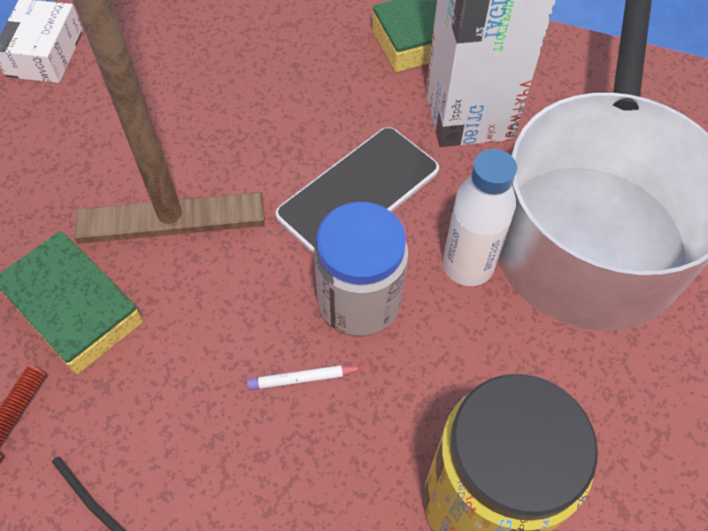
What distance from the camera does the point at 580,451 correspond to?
40.2cm

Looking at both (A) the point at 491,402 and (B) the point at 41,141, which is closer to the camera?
(A) the point at 491,402

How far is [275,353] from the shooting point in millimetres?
588

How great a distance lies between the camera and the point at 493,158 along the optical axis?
0.520 m

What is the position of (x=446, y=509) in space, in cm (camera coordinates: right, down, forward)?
(5.6, 14.7, 45.0)

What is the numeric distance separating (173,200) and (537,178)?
32.0 cm

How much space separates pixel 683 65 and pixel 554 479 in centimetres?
52.7

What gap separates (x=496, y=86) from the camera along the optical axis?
633 mm

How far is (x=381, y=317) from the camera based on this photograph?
571 millimetres

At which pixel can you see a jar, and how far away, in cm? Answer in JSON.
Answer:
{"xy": [511, 458], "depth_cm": 40.0}

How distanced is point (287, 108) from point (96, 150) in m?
0.182

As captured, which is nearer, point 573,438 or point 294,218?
point 573,438

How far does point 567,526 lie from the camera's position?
1.715 feet

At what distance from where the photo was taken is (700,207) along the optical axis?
60.8 centimetres

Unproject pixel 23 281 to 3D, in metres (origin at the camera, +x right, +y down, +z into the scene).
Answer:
(-0.260, 0.013, 0.586)

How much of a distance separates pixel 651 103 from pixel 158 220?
1.370ft

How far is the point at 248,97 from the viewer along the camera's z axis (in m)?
0.724

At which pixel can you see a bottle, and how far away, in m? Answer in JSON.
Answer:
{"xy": [480, 219], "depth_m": 0.538}

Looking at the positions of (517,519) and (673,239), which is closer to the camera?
(517,519)
